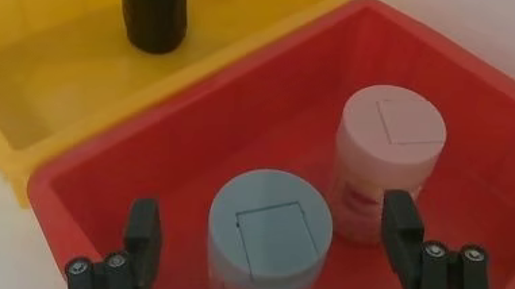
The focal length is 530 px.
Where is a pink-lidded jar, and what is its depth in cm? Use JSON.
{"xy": [391, 134], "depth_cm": 24.4}
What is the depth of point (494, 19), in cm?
34.4
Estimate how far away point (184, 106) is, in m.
0.269
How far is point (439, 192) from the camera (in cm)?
31.5
